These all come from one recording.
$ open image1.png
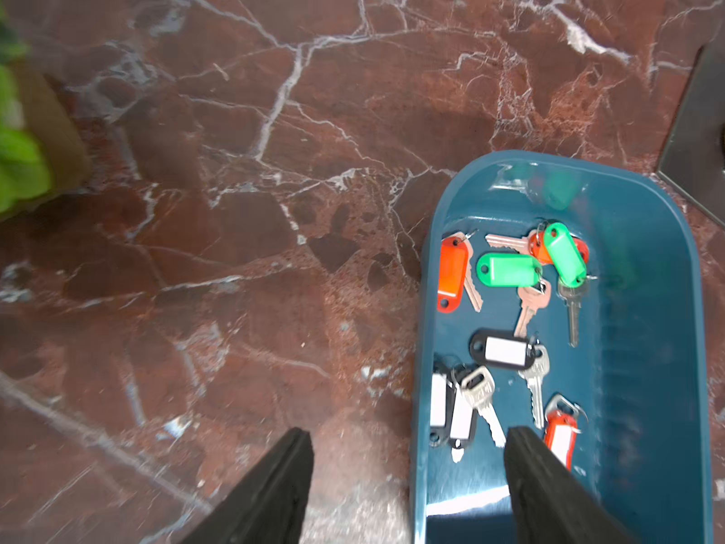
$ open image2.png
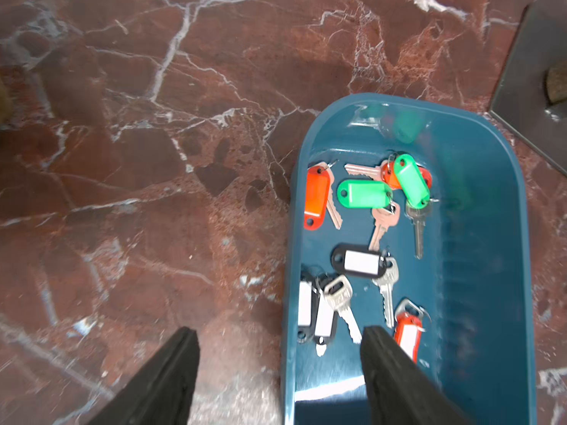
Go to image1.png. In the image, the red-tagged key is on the right.
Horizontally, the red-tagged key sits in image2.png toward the right.
